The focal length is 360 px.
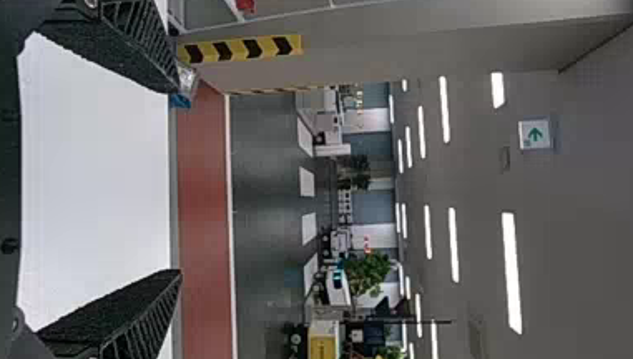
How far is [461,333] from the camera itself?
6.022 m

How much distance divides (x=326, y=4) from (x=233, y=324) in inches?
103.14

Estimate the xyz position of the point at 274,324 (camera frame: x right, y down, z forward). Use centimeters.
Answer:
(-51.3, 179.5, 444.7)

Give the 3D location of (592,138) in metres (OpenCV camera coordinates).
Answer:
(1.870, -0.276, 2.392)

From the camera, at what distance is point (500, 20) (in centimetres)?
200.3

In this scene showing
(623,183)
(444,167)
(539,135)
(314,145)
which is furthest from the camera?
(314,145)

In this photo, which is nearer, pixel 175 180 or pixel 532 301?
pixel 175 180

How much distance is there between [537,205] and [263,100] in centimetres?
318.5

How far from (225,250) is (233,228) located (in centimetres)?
27.9

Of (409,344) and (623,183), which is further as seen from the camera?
(409,344)

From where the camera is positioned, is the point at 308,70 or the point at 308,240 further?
the point at 308,240

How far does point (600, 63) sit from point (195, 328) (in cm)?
316.6

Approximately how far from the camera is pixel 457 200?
5860 mm

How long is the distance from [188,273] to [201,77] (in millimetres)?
1368

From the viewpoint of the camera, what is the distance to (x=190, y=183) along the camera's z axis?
246.6 cm

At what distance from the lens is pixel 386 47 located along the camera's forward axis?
2.225 m

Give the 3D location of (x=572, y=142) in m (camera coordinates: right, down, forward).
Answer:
(1.899, -0.278, 2.623)

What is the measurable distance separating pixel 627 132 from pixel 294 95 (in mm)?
5433

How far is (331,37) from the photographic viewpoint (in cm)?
214.3

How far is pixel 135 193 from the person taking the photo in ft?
1.641

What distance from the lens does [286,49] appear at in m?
2.194

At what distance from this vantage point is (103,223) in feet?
1.428

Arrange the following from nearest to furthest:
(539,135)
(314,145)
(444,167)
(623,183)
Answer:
(623,183) < (539,135) < (444,167) < (314,145)
